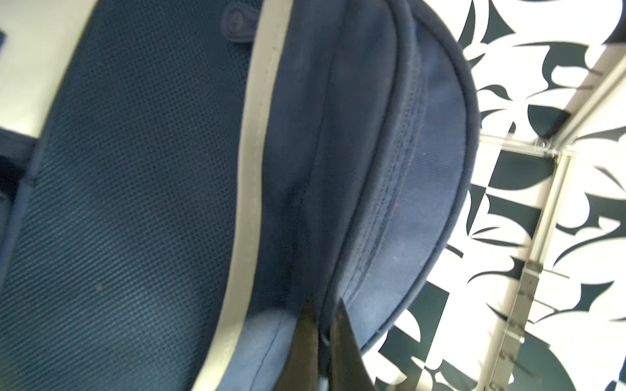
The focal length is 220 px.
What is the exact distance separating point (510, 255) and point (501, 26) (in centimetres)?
54.9

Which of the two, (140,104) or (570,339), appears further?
(570,339)

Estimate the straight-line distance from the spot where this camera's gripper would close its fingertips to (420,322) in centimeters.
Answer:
74.8

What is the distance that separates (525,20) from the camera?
0.407 m

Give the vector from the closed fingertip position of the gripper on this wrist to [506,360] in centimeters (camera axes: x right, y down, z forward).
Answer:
(47.1, 35.8, 45.7)

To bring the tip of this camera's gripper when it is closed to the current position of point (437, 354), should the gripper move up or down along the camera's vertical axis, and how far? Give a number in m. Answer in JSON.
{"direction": "down", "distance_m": 0.408}

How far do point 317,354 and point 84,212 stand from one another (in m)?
0.083

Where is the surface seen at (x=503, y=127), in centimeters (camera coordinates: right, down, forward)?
(57.4, -17.3, 68.2)

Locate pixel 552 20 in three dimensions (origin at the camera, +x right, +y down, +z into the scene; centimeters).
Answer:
(41.8, -28.1, 39.0)

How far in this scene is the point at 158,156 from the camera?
0.072m

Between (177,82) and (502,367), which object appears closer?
(177,82)

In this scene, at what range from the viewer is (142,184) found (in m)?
0.071

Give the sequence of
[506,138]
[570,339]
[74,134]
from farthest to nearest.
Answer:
[506,138] → [570,339] → [74,134]

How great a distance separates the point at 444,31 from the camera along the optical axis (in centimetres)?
7.3

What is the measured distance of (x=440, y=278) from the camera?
689 millimetres

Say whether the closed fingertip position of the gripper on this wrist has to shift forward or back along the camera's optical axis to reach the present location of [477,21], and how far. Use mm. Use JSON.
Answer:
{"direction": "forward", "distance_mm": 350}

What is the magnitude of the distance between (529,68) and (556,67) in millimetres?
44

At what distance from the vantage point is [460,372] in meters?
0.605

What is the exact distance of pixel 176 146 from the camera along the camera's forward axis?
0.241 feet

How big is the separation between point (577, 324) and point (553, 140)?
442mm

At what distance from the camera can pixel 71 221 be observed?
0.068 meters

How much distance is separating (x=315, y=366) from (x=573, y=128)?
2.646 feet

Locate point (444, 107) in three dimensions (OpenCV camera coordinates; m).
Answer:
(0.045, -0.027, 0.078)

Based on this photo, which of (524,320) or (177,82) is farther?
(524,320)

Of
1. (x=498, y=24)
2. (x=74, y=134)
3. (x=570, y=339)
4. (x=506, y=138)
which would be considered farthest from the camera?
(x=506, y=138)

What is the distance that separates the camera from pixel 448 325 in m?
0.647

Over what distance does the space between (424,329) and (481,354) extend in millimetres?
140
